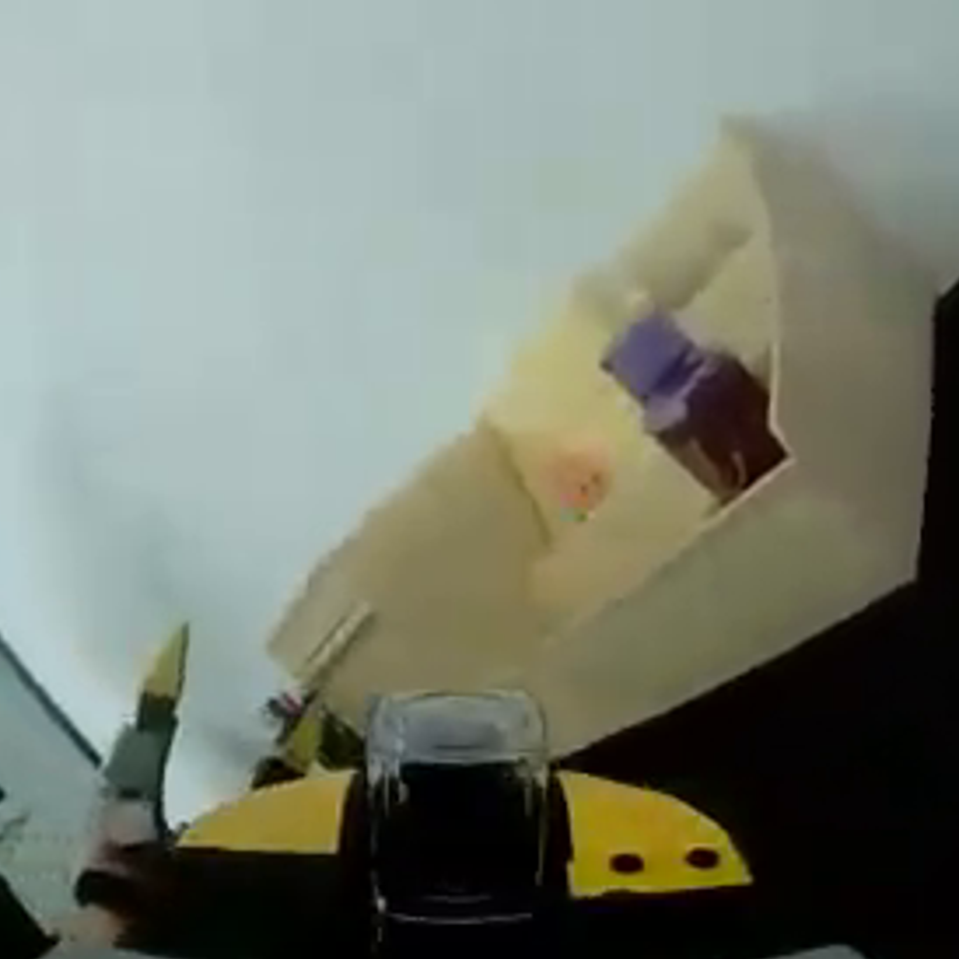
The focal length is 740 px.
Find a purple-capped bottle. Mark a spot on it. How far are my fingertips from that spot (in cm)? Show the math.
Where the fingertips would meet: pixel (529, 735), depth ≈ 12.8 cm
Purple-capped bottle: pixel (698, 393), depth ≈ 22.4 cm
Ahead = object depth − fingertip depth = 22.4 − 12.8 = 9.6 cm
Right of the fingertips ≈ 6.1 cm
Down from the fingertips ≈ -6.8 cm
Distance = √(ahead² + right² + down²) = √(9.6² + 6.1² + (-6.8)²) = 13.3 cm
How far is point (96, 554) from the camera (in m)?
1.142
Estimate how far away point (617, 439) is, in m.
0.349
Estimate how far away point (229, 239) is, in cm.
58.8
